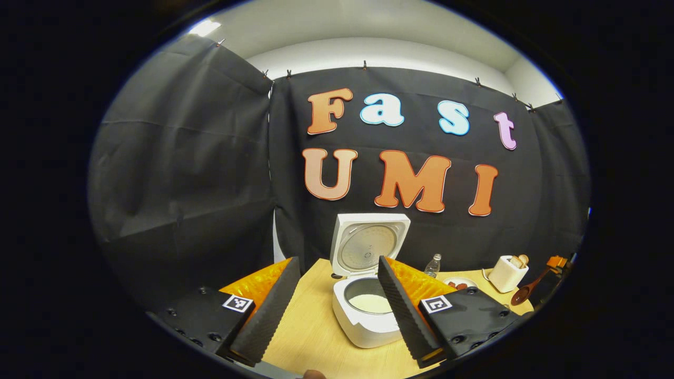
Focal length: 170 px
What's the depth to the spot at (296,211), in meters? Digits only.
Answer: 0.970
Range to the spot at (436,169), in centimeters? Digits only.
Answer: 70.2
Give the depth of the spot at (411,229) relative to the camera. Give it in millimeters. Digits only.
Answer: 740
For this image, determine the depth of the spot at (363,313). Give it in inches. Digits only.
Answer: 11.9
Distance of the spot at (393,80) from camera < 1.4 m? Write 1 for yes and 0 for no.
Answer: 1
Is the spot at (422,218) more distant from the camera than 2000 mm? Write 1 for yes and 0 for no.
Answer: 0
